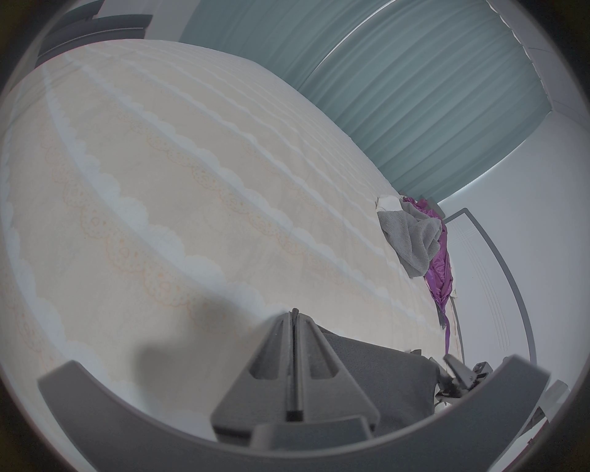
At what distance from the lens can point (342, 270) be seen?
160mm

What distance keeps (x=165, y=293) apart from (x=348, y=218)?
0.744 feet

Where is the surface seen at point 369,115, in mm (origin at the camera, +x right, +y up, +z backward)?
(611, 987, -1025)

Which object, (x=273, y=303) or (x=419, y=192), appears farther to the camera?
(x=419, y=192)

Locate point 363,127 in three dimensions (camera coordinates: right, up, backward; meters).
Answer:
(0.577, 0.915, -1.107)

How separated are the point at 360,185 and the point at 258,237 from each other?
0.352 metres

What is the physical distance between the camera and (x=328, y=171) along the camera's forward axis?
27.8cm

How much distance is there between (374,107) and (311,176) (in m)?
1.356

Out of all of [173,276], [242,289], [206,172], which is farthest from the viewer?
[206,172]

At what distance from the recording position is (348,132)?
117.5 cm

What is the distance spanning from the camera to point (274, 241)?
4.89 inches

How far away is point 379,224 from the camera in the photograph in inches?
12.54

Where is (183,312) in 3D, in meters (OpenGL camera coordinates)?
(-0.056, -0.038, -0.065)

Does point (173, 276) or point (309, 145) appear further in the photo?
point (309, 145)

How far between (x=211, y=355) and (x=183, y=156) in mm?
141

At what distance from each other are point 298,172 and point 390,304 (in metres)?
0.224

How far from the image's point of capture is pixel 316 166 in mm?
252

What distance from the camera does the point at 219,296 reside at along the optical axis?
8.1 cm

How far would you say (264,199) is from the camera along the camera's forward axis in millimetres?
139

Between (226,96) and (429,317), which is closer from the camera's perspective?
(226,96)

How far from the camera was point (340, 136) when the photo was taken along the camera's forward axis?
0.652m

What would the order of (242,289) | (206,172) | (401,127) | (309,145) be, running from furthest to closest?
(401,127) > (309,145) > (206,172) > (242,289)

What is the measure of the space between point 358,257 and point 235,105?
292 millimetres
